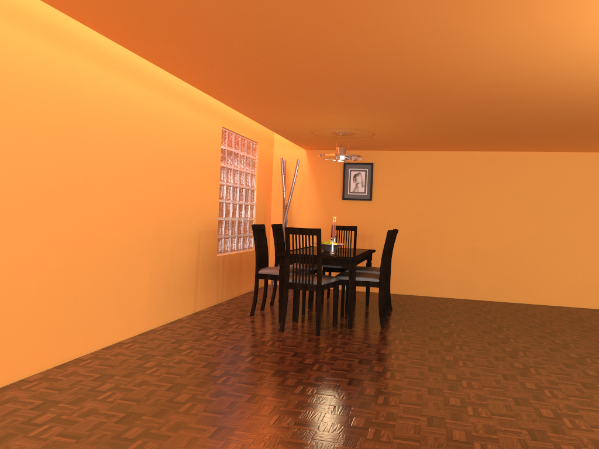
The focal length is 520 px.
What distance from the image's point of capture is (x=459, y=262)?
19.8 ft

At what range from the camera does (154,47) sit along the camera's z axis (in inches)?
103

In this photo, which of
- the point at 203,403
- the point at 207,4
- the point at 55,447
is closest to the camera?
the point at 55,447

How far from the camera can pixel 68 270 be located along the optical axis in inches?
116

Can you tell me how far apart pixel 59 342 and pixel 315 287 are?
1783mm

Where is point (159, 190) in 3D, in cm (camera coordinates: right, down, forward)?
(-105, -26, 389)

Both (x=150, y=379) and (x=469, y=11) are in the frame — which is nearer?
(x=469, y=11)

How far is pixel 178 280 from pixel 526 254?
3.90m

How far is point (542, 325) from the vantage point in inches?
181

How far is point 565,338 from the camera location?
13.6 ft

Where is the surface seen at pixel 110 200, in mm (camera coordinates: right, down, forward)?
(-1201, -155, 3303)

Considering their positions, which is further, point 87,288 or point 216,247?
point 216,247

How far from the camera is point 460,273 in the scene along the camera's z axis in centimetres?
603

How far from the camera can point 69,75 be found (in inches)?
113

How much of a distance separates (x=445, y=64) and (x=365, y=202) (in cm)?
362

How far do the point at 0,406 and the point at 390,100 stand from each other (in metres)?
2.87

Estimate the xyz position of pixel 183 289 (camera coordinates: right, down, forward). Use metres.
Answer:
(-0.97, 0.54, 4.34)

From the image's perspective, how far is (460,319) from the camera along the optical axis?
4748 mm

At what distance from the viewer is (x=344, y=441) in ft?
6.77

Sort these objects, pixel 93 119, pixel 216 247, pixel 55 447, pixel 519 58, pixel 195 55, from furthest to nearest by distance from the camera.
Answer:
pixel 216 247 > pixel 93 119 > pixel 195 55 > pixel 519 58 > pixel 55 447

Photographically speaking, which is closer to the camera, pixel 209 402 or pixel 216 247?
pixel 209 402

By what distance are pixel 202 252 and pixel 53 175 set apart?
6.54 ft

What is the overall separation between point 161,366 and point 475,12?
239 cm
